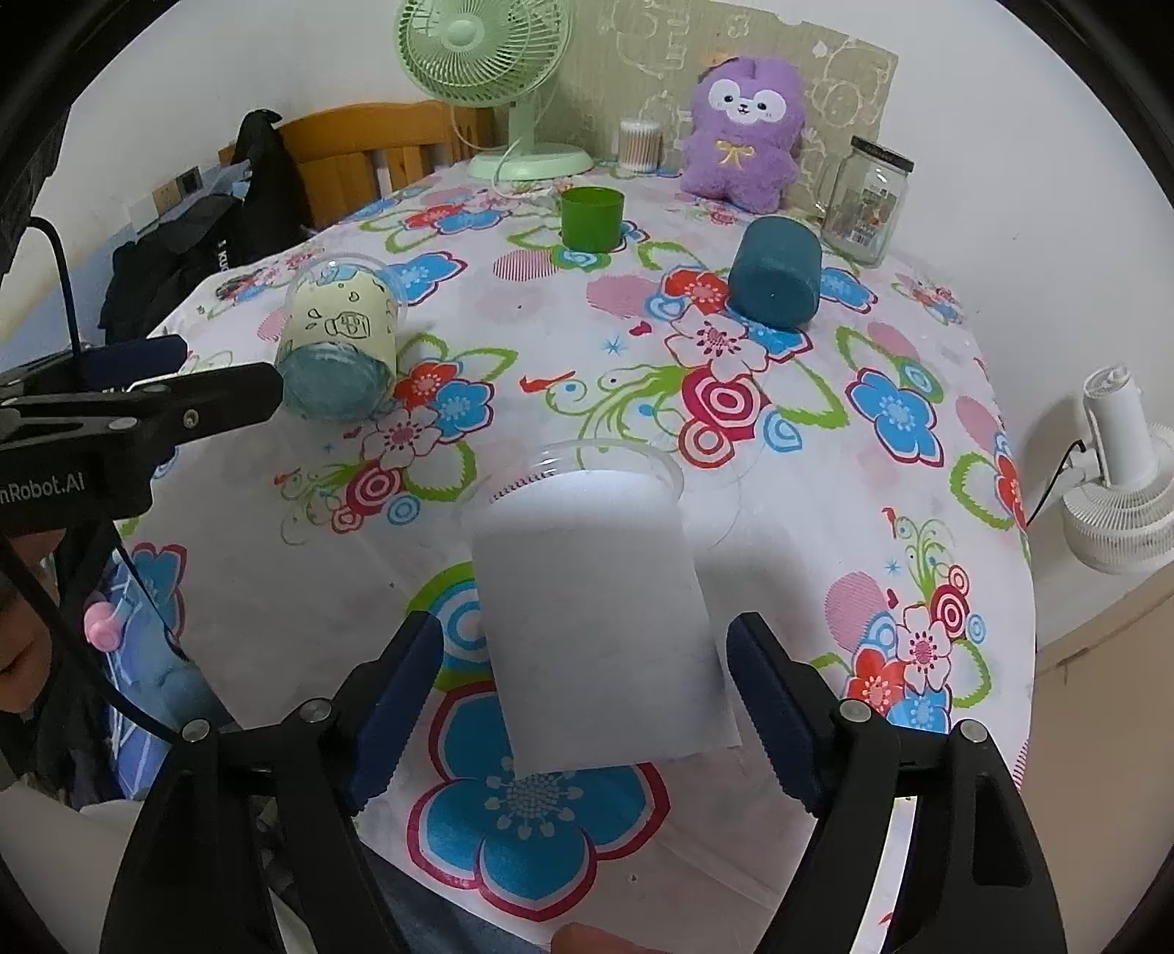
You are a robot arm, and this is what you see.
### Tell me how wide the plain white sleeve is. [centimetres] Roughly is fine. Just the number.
6

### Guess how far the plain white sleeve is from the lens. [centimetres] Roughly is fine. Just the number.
11

